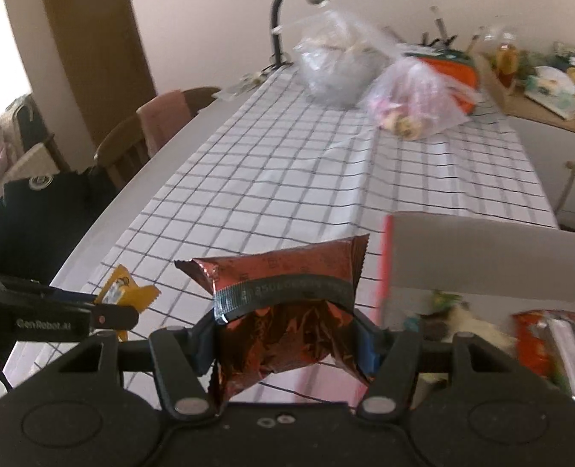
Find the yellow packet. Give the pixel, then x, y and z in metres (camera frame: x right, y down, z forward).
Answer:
[122,291], at (-0.130, 0.045, 0.225)

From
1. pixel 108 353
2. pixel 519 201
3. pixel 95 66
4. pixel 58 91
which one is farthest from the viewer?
pixel 95 66

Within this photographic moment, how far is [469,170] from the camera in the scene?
0.486m

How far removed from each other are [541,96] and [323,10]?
725 millimetres

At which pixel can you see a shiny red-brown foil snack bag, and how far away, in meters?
(281, 313), 0.117 meters

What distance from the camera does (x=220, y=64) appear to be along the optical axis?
1072 mm

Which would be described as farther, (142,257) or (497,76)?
(497,76)

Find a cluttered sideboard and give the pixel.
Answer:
(562, 91)

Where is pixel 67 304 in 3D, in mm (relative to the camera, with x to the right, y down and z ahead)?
(-129, 41, 151)

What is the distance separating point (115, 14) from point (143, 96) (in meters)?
0.807

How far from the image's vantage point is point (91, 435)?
0.132 ft

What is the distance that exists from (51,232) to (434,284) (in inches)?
32.98

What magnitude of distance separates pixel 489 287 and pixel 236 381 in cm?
31.7

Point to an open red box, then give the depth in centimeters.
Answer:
(485,244), 27.0 centimeters

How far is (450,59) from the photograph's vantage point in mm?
523

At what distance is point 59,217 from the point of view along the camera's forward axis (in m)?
0.671

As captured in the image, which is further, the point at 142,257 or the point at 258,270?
the point at 142,257

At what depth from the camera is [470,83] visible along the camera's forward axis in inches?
20.60

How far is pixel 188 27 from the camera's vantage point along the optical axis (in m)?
0.976

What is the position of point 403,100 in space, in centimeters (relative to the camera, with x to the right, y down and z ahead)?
(22.0, -25.4, 53.7)

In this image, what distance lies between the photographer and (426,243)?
11.42 inches
